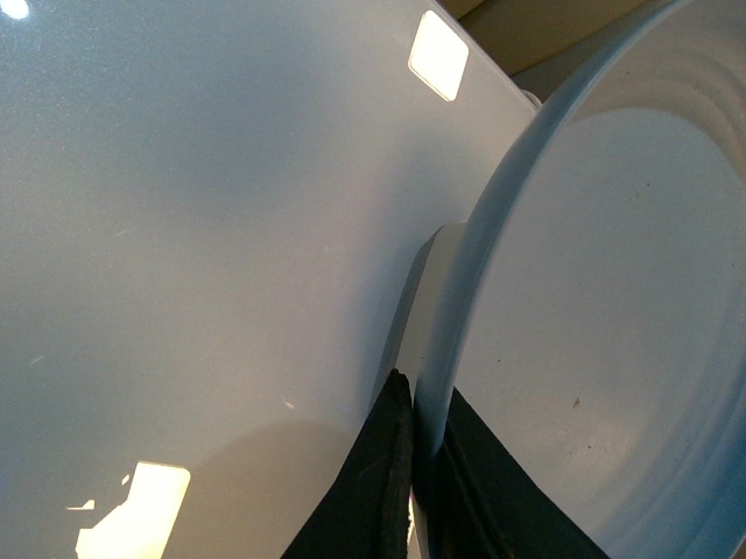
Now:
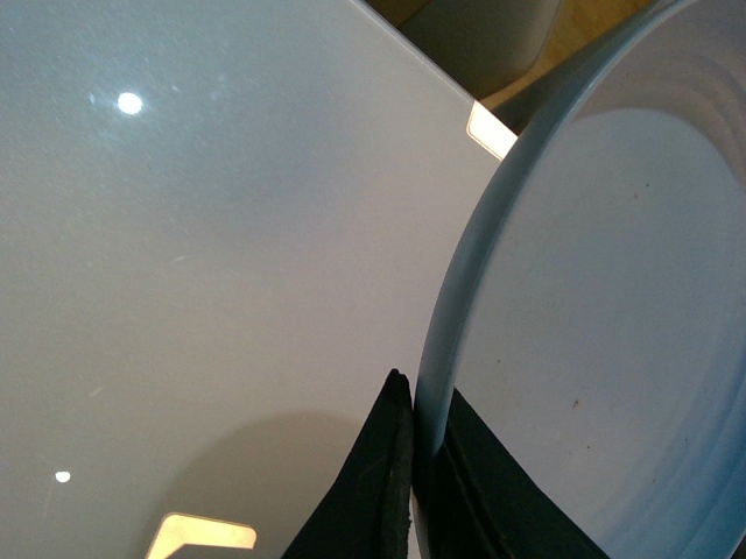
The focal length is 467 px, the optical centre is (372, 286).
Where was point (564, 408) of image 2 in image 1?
moved
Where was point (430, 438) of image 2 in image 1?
on the gripper
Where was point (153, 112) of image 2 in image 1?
out of view
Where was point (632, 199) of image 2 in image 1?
moved
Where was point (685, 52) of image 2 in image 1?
moved
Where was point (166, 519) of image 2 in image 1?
out of view
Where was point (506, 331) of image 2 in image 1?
moved
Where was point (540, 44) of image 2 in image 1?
out of view
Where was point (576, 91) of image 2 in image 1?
on the gripper
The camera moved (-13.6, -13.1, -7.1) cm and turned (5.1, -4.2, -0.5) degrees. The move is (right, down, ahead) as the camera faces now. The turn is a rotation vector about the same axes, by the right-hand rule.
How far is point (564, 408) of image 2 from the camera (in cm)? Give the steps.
In image 1: it moved, so can't triangulate
Estimated depth: about 14.2 cm
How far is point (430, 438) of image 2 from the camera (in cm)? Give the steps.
In image 1: it moves with the camera, so can't triangulate
Estimated depth: about 8.0 cm
